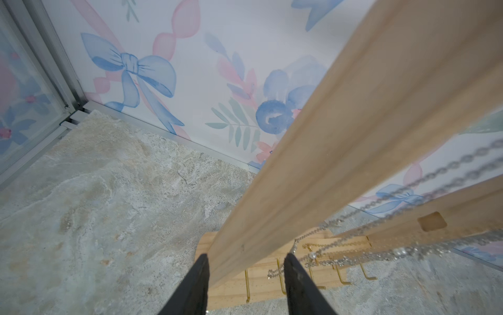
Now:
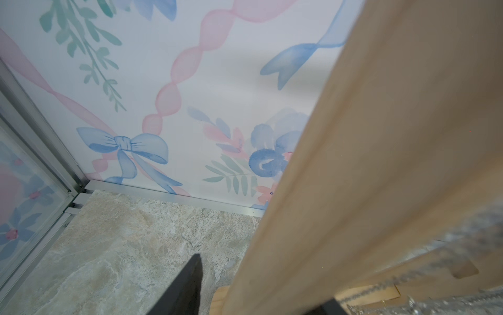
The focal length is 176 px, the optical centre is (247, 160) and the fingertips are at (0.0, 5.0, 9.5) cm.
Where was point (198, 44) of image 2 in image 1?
out of view
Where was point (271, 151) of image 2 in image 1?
[281, 105]
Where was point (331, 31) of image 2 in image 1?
out of view
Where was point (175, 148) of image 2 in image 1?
[184, 80]
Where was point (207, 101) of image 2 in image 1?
[228, 29]
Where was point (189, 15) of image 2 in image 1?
out of view
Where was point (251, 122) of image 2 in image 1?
[268, 66]
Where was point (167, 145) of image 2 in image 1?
[176, 74]
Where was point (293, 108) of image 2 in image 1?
[314, 57]
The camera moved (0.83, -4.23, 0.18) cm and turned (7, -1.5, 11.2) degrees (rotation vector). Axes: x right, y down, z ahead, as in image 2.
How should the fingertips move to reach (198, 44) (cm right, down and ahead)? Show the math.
In image 1: out of view, so can't triangulate
Depth by eye ≈ 18.1 cm
Right of the camera ≈ -5.1 cm
Down from the camera ≈ -11.2 cm
From the fingertips = (right, down, depth) - fingertips = (-5.1, -11.2, 18.1) - (0.0, 5.0, 9.5) = (-5.1, -16.2, 8.6) cm
Would the fingertips close on that exact spot? no
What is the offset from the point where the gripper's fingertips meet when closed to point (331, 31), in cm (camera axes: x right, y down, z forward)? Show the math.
In image 1: out of view, so can't triangulate
Depth by eye ≈ 16.7 cm
Right of the camera ≈ 7.9 cm
Down from the camera ≈ -11.4 cm
From the fingertips = (right, down, depth) - fingertips = (7.9, -11.4, 16.7) - (0.0, 5.0, 9.5) = (7.9, -16.4, 7.2) cm
Would the fingertips close on that exact spot? no
